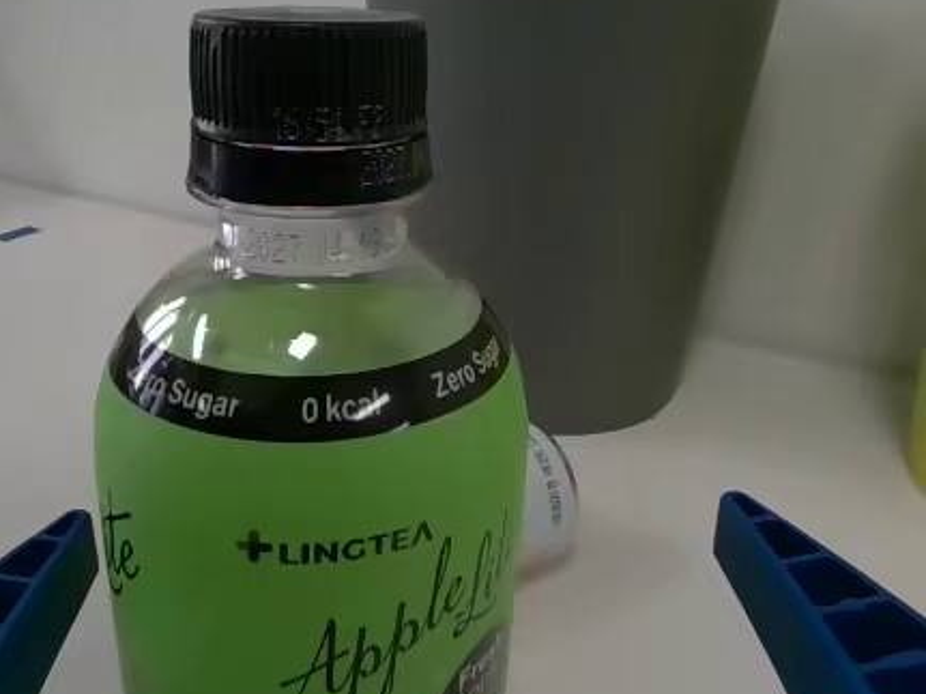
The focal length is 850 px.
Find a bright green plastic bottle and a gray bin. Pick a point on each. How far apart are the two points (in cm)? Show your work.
Bright green plastic bottle: at (312, 482), depth: about 9.7 cm
Gray bin: at (587, 129), depth: about 34.4 cm
Offset across the image: about 12.0 cm
Depth offset = 34.4 - 9.7 = 24.7 cm
Straight-line distance = sqrt(offset across the image^2 + depth offset^2) = sqrt(12.0^2 + 24.7^2) = 27.5 cm
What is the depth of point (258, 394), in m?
0.10
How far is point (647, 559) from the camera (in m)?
0.32
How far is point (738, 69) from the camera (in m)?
0.35
